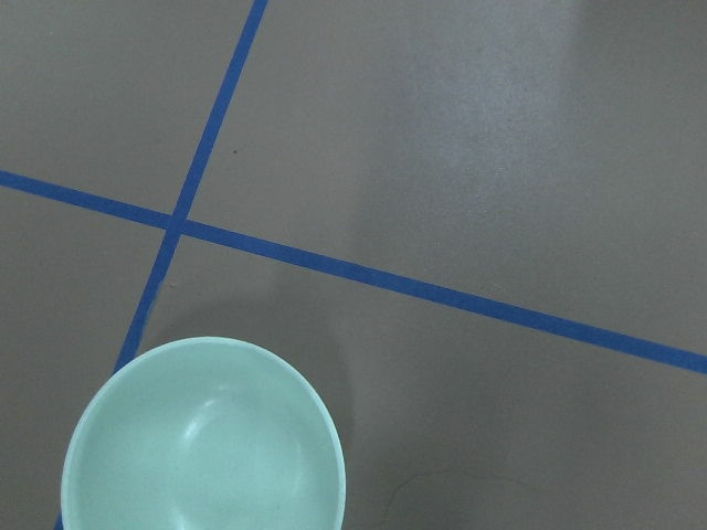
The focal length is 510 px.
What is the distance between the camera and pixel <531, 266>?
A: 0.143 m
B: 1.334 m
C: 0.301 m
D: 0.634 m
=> C
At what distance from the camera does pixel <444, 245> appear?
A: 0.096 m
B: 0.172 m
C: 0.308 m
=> C
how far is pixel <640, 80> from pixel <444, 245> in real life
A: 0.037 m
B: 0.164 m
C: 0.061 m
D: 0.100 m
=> B
